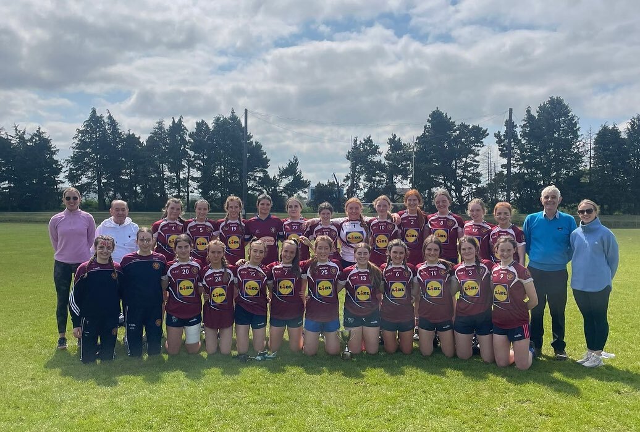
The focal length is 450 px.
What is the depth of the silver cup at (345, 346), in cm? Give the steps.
Edge pixels: (345, 330), (346, 359)
Real size ≈ 32.6 cm
Apparent size = √((346 - 345)² + (359 - 330)²) = 29 px
Distance from the camera = focal length × real size / apparent size = 450 × 32.6 / 29 = 505.9 cm
